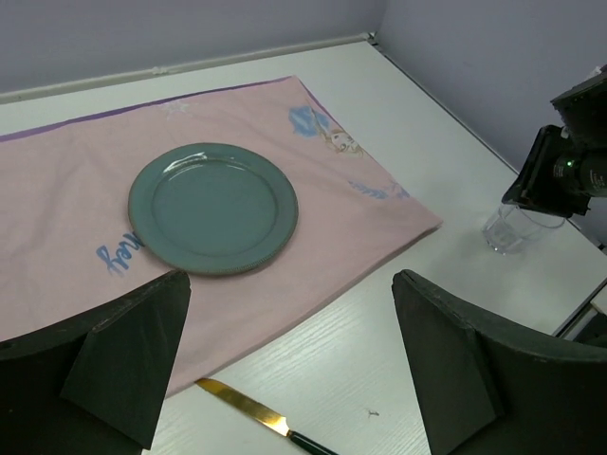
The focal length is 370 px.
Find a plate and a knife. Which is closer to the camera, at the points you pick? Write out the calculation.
Plate: pixel (213, 208), depth ≈ 50.0 cm
Knife: pixel (224, 392), depth ≈ 38.2 cm
Compare the depths: 38.2 < 50.0
Closer to the camera: knife
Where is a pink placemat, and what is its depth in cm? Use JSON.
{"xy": [74, 255], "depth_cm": 42.4}
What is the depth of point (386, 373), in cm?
43.3
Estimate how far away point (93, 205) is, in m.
0.47
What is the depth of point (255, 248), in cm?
47.3
